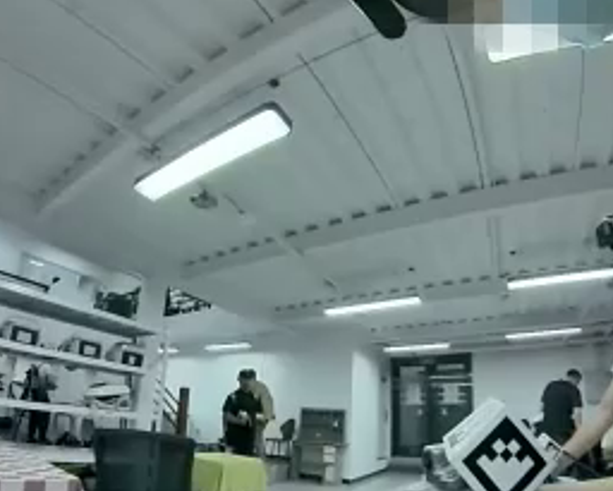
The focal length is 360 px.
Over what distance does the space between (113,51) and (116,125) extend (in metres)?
0.493

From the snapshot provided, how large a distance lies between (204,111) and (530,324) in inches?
215.99

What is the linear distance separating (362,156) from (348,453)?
13.664ft

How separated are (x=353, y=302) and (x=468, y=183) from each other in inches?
91.13

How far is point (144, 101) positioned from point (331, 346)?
13.920 feet

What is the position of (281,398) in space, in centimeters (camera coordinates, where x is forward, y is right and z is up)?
(530.1, -34.8, -238.3)

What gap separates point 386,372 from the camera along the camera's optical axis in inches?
226.80

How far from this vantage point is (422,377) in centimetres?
579.8

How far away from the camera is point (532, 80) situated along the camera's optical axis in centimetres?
212.3

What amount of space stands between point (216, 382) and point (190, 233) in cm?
294.4

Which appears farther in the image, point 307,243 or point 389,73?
point 307,243

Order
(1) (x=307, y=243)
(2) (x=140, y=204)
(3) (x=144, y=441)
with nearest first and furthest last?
1. (3) (x=144, y=441)
2. (2) (x=140, y=204)
3. (1) (x=307, y=243)

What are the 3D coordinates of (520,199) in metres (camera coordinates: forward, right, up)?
(2.946, 1.773, 0.430)

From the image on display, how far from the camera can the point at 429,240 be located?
3968 millimetres

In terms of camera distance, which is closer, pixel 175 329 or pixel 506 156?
pixel 506 156

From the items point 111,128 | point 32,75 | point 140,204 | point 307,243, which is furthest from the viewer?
point 307,243

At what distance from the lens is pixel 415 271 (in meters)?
4.703

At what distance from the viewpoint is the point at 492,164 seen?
9.370ft

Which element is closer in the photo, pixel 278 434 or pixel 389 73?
pixel 389 73

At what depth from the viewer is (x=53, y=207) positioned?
2.814m

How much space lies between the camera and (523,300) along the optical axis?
5.172m

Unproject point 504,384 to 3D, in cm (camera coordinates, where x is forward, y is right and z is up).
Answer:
(542.2, 331.6, -210.5)

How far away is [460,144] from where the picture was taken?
106.23 inches
